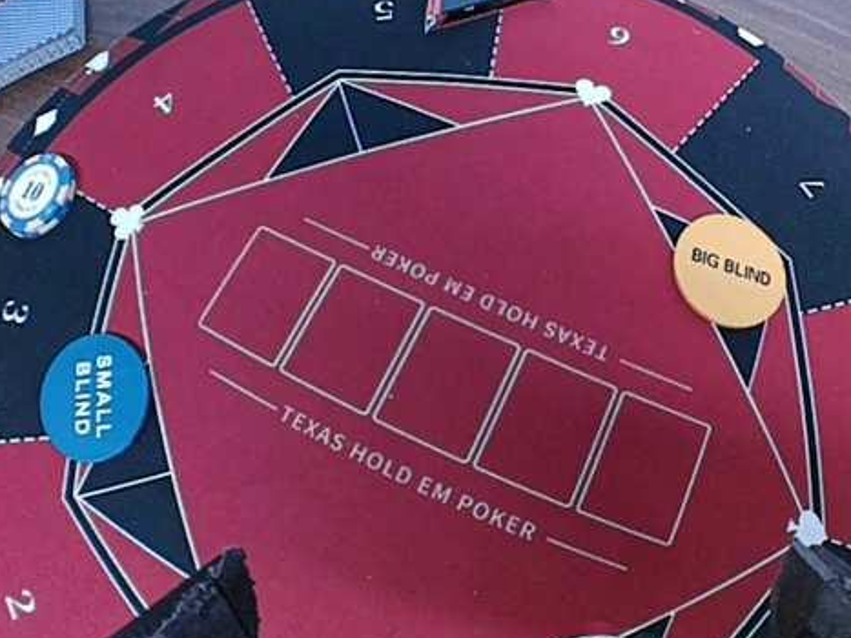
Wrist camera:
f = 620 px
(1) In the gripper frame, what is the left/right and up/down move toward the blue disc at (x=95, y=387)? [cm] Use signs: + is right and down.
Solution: [-15.4, 2.9]
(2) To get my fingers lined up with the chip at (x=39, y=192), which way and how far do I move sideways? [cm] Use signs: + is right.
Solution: -20.8
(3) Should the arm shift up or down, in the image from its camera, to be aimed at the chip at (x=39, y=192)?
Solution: up
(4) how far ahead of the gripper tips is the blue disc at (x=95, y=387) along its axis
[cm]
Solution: 9.1
